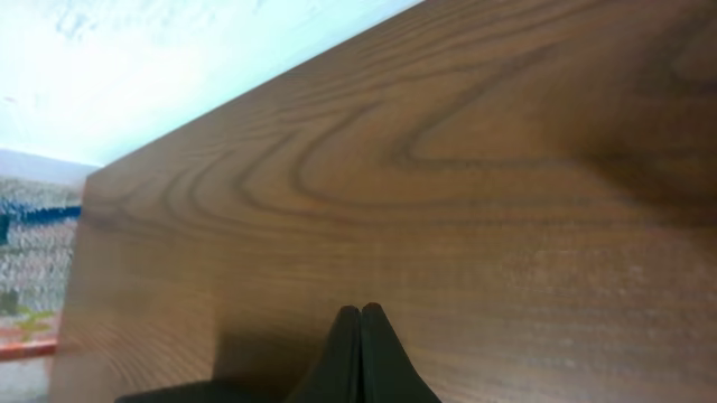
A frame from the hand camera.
Question: Depth check: is the spot at (75, 75) in front of the spot at (418, 112) from the camera's point of view? True or false?
Answer: False.

Question: What distance separates the spot at (33, 362) from the camera, in mm?
Answer: 802

Question: Is the spot at (167, 186) less than 200 millimetres out from the lens? True or false?
Answer: False.

Question: Along the viewing direction, how far away is the spot at (298, 67), in mm?
Answer: 334

Question: If you stretched a string from the spot at (418, 112) straight to the spot at (75, 75), how long would it be, in mm?
Answer: 455

